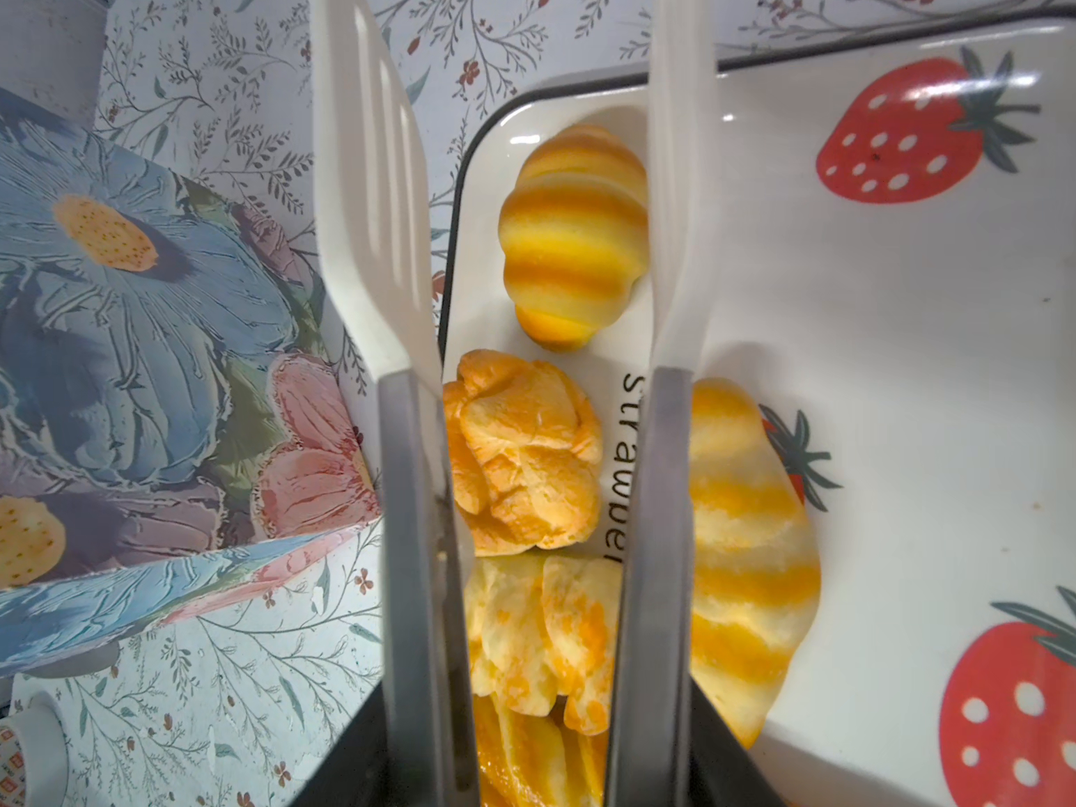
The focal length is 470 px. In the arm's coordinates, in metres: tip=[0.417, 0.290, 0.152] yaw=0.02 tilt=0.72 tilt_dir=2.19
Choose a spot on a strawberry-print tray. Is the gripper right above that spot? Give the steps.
Strawberry-print tray: pixel (963, 230)
Spot straight below the gripper: (534, 673)
Gap right in the picture: about 0.111 m
Gap up in the picture: about 0.116 m
Picture right, in the arm's axes = (cos(yaw), sin(yaw)) = (cos(0.02), sin(0.02)) = (1.000, 0.020)
Picture up, in the arm's axes = (-sin(yaw), cos(yaw)) = (-0.020, 1.000)
Move = gap right * picture right + gap up * picture up = 0.111 * (1.000, 0.020) + 0.116 * (-0.020, 1.000) = (0.109, 0.118) m
Goal = tip + move = (0.417, 0.290) + (0.109, 0.118) = (0.526, 0.408) m
Length of the move = sqrt(0.109^2 + 0.118^2) = 0.161 m
Lined up (within 0.02 m)? 0.161 >= 0.02, so no
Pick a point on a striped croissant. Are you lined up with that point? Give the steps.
Striped croissant: pixel (573, 221)
Spot straight below the gripper: (534, 673)
Gap right in the picture: about -0.019 m (measured parallel to the ground, though from here the point appears right of the landing spot)
Gap up in the picture: about 0.127 m
Picture right, in the arm's axes = (cos(yaw), sin(yaw)) = (cos(0.02), sin(0.02)) = (1.000, 0.020)
Picture up, in the arm's axes = (-sin(yaw), cos(yaw)) = (-0.020, 1.000)
Move = gap right * picture right + gap up * picture up = -0.019 * (1.000, 0.020) + 0.127 * (-0.020, 1.000) = (-0.022, 0.127) m
Goal = tip + move = (0.417, 0.290) + (-0.022, 0.127) = (0.395, 0.417) m
Length of the move = sqrt((-0.022)^2 + 0.127^2) = 0.129 m
Lined up (within 0.02 m)? 0.129 >= 0.02, so no
